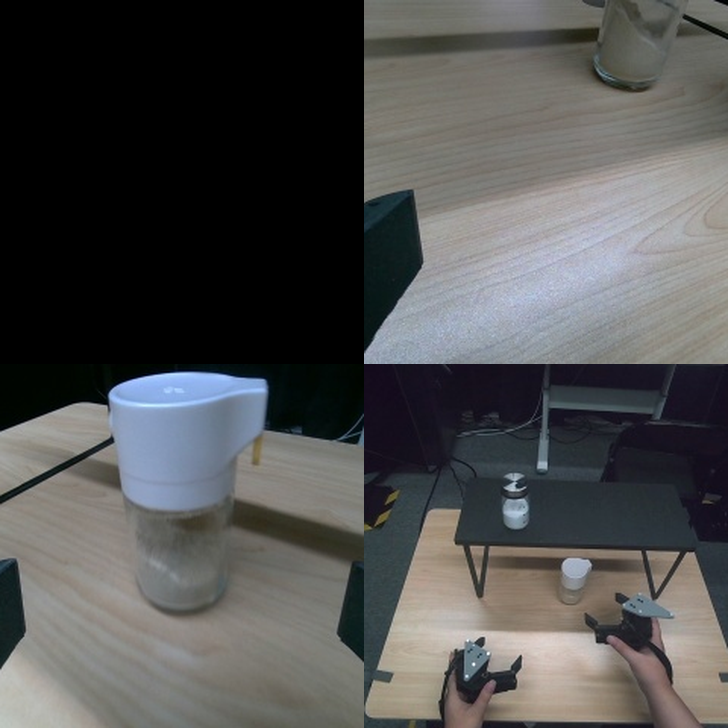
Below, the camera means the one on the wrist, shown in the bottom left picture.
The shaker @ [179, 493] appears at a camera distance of 7.4 inches.
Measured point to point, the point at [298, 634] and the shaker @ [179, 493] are 5.0 inches apart.
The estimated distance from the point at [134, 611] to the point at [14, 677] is 3.6 inches.
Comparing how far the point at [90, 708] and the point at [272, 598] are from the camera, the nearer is the point at [90, 708].
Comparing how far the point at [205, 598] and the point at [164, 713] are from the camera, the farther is the point at [205, 598].
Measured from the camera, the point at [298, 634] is 9.1 inches away.
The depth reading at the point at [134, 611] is 9.7 inches.
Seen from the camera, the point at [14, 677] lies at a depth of 8.0 inches.
